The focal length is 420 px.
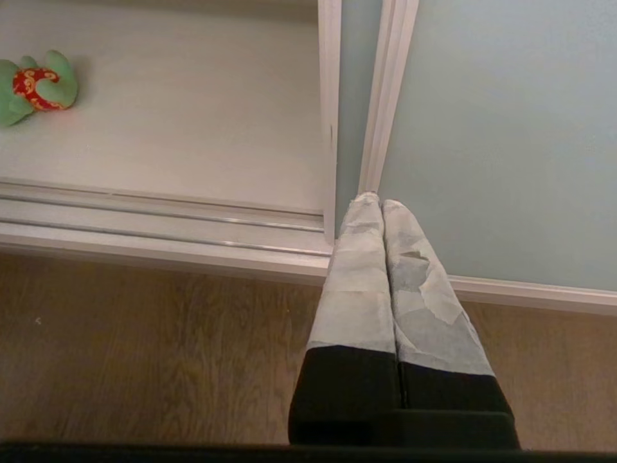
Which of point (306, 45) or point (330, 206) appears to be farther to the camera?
point (306, 45)

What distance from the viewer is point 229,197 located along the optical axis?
719 mm

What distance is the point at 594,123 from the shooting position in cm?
29.1

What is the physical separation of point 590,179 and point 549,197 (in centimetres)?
4.5

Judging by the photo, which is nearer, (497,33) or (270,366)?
(497,33)

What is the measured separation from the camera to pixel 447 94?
0.29 m

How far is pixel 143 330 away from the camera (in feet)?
2.34

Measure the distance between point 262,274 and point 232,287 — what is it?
0.06 meters

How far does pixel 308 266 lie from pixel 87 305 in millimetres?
386

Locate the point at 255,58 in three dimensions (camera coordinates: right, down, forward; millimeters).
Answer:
(-103, -343, 831)

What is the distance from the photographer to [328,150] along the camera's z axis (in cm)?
42.5

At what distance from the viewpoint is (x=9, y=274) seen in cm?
76.1

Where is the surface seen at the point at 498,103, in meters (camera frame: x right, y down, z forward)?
(0.137, -0.092, 0.287)

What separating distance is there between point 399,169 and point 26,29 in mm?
895

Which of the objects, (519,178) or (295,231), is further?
(295,231)

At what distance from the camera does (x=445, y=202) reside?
429mm

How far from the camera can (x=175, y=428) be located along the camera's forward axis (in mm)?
652
